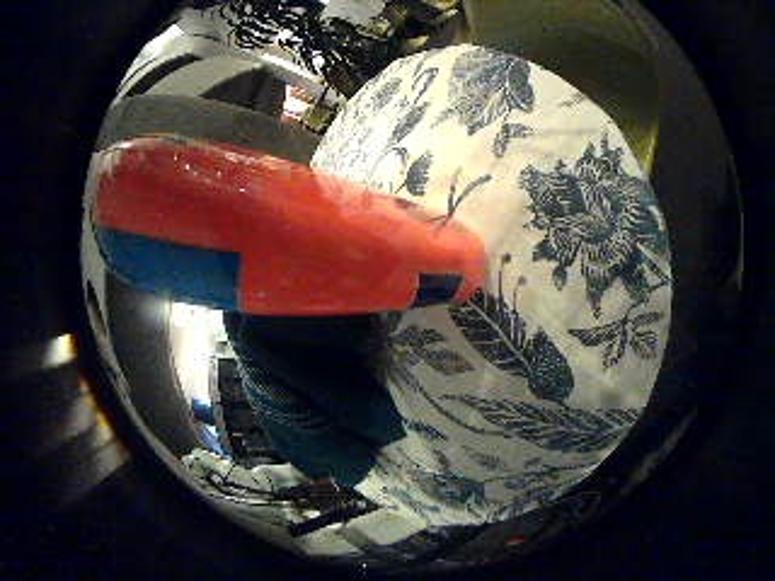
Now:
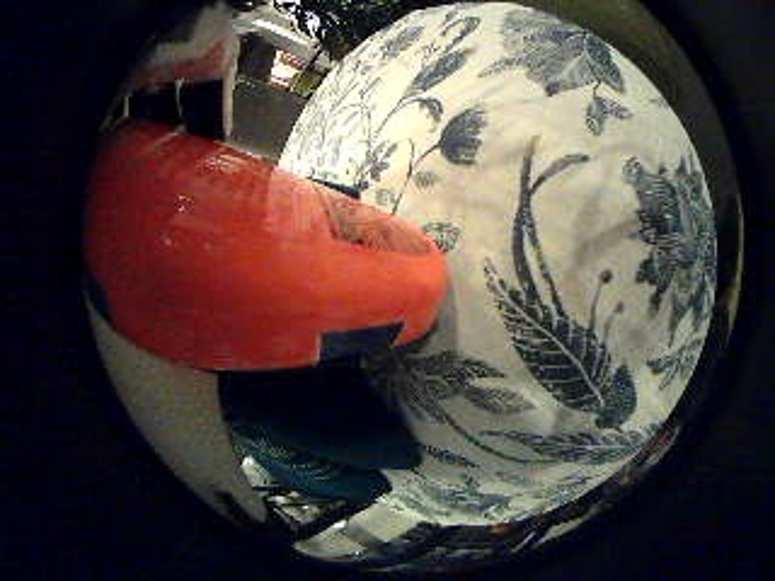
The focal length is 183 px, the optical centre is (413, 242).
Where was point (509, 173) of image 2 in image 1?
[442, 197]
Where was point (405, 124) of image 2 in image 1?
[387, 168]
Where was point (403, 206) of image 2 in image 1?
hidden
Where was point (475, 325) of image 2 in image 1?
hidden
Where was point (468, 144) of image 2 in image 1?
[421, 180]
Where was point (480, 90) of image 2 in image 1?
[430, 138]
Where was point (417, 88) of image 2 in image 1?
[394, 139]
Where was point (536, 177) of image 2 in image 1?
[457, 198]
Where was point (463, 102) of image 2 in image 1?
[420, 149]
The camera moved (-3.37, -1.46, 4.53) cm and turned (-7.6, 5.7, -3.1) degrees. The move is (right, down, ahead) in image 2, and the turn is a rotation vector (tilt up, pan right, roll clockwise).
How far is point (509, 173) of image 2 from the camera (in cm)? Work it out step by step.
Match in image 1: (442, 197)
Lens distortion: too large to triangulate
Depth ≈ 7.5 cm
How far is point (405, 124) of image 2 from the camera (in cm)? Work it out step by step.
Match in image 1: (387, 168)
Lens distortion: too large to triangulate
Depth ≈ 12.1 cm
